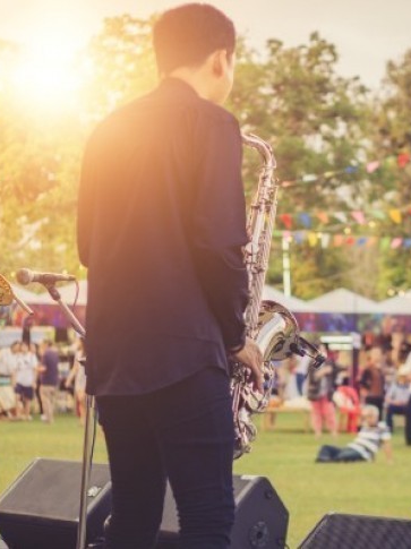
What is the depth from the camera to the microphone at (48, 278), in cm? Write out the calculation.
Opposite edges: (15, 272), (75, 281)
Physical size across the view ≈ 19.6 cm
Apparent size = √((75 − 15)² + (281 − 272)²) = 61 px
Focal length ≈ 1380 px
Distance from the camera = focal length × physical size ÷ apparent size = 1380 × 19.6 ÷ 61 = 443.4 cm
